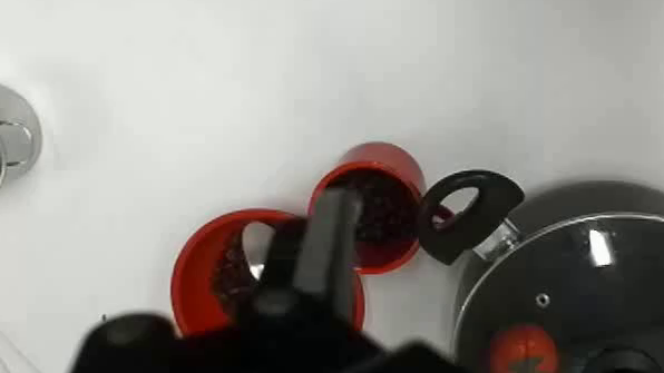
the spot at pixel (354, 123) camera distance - 689 mm
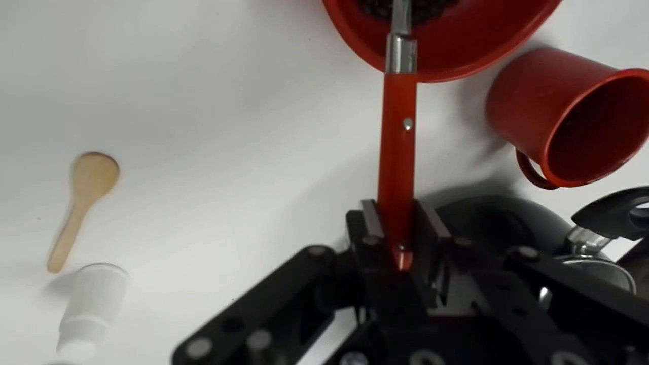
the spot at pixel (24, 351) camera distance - 352 mm
